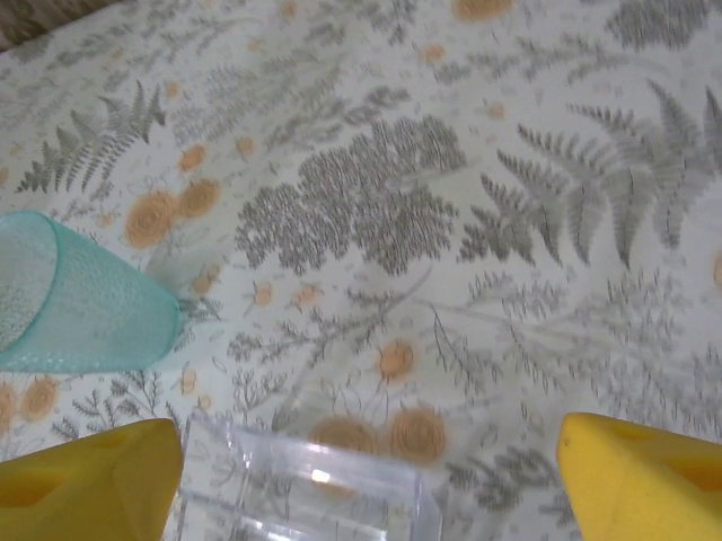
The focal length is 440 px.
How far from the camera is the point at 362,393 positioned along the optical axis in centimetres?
23.3

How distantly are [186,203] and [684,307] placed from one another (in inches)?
12.09

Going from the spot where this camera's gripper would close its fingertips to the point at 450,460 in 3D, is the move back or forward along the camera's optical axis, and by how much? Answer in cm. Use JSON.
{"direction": "forward", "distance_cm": 11.6}

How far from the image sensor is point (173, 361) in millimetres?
276

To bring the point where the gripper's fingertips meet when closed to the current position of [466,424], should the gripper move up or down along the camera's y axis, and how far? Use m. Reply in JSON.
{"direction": "down", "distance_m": 0.039}

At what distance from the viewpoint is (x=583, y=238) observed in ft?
0.743

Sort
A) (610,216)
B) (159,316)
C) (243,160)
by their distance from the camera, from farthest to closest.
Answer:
1. (243,160)
2. (159,316)
3. (610,216)

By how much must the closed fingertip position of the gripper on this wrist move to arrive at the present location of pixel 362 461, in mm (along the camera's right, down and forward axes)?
(-2, 61, 128)

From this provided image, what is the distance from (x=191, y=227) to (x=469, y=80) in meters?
0.212

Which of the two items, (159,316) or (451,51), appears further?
(451,51)

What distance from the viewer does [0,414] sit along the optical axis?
30.2 centimetres

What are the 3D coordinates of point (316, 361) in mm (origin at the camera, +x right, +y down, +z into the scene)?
(-27, 51, 247)

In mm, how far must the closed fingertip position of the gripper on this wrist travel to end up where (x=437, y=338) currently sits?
143

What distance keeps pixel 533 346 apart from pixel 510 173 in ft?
0.326

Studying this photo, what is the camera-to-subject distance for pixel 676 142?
0.751ft

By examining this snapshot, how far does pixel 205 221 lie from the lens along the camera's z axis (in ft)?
1.006

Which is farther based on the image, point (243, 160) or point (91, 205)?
point (91, 205)

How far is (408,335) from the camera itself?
0.237 metres

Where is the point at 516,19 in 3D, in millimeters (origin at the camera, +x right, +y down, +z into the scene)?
(99, -164, 286)

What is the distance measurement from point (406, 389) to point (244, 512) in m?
0.108

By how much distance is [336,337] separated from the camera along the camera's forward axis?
0.814 feet

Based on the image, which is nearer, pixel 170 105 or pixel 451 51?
pixel 451 51

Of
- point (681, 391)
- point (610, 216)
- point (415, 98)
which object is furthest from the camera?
point (415, 98)

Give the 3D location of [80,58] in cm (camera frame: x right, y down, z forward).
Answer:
(-27.8, -20.8, 42.7)

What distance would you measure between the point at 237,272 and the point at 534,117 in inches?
8.07

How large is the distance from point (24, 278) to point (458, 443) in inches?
9.17

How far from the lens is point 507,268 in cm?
23.3
